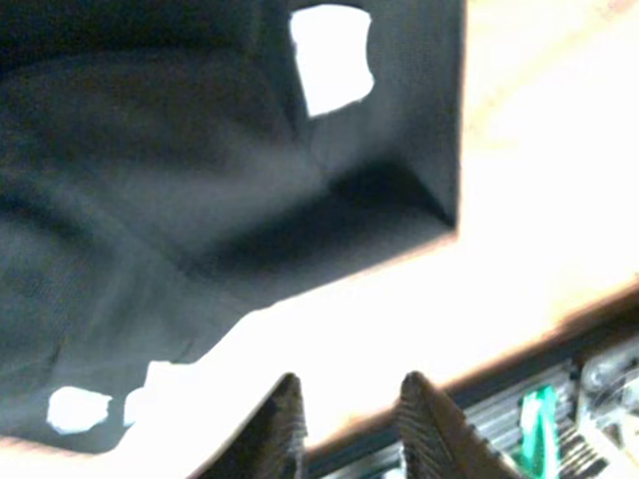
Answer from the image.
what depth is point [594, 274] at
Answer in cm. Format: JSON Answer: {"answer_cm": 26.7}
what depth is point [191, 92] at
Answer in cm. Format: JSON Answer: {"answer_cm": 15.7}
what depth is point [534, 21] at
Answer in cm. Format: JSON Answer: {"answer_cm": 18.4}
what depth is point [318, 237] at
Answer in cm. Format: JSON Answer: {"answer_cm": 19.6}
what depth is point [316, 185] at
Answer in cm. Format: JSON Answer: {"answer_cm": 18.5}
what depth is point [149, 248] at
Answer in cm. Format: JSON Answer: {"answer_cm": 17.5}
